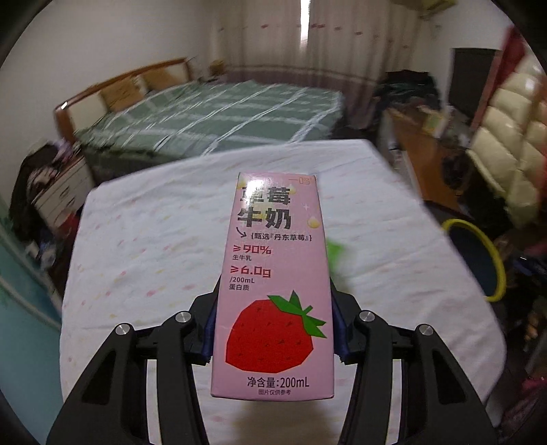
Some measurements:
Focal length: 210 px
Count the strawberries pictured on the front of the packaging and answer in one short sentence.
There is one strawberry pictured on it.
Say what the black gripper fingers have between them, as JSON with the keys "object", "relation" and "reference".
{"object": "pink carton", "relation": "between", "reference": "black gripper fingers"}
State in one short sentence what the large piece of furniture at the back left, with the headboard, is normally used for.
It is normally used for sleeping on.
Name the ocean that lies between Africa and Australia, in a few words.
The Indian Ocean
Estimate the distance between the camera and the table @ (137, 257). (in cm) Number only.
24.0
